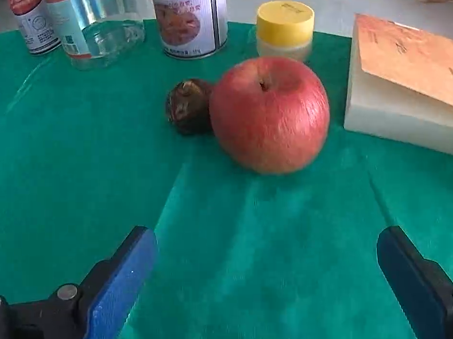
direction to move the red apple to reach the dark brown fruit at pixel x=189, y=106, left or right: left
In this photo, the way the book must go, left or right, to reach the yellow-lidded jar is left.
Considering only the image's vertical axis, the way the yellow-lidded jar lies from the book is up.
